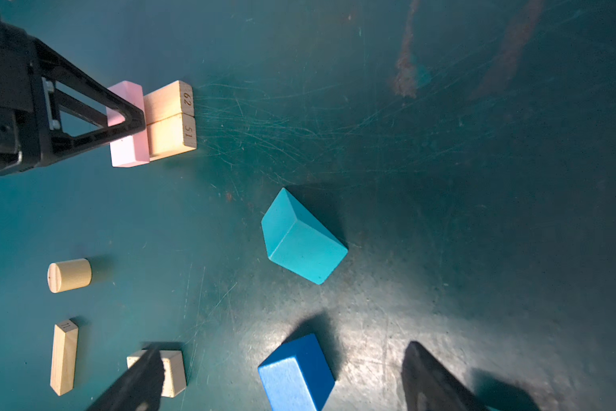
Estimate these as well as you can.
1. What's the minimum gripper opening that fits around the tan cylinder?
1.1 inches
2. Which one is closer to the lens, the blue cube or the loose tan bar, in this image?
The blue cube
3. how far away is the tan cylinder from the camera in this shot
11.2 inches
